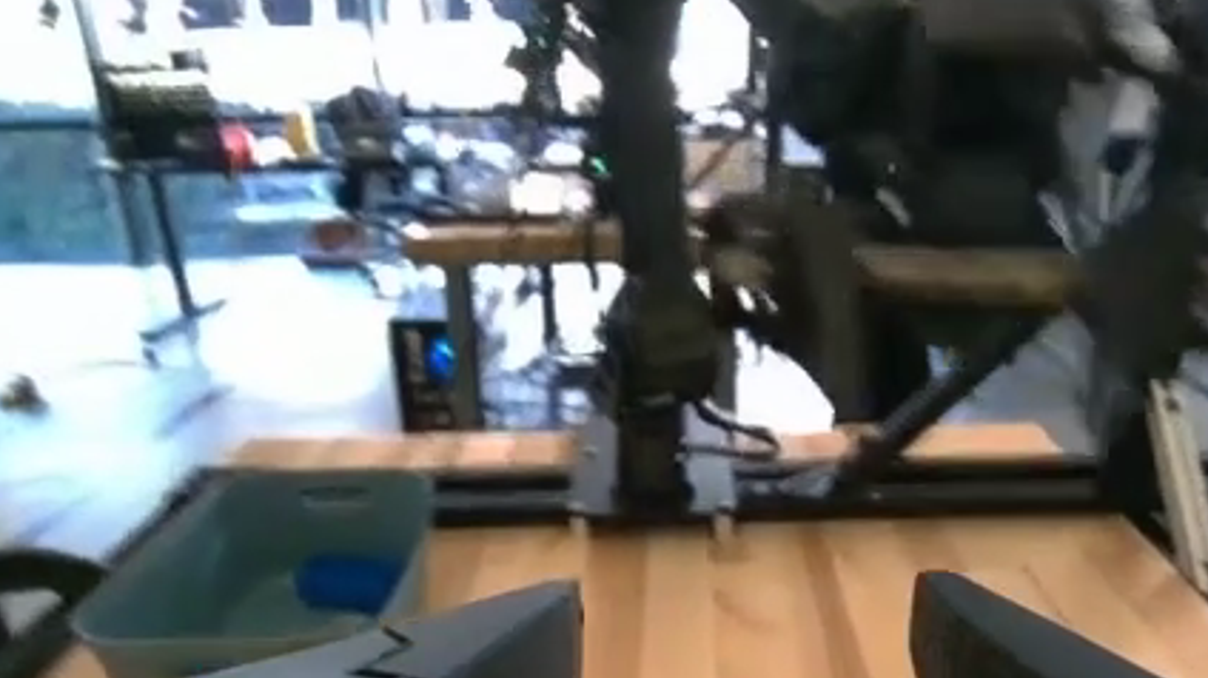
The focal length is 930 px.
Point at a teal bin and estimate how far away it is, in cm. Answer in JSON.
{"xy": [283, 562], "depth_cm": 63.3}
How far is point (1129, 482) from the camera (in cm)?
69.8
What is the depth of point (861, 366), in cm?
28.7
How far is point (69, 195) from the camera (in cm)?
415.5
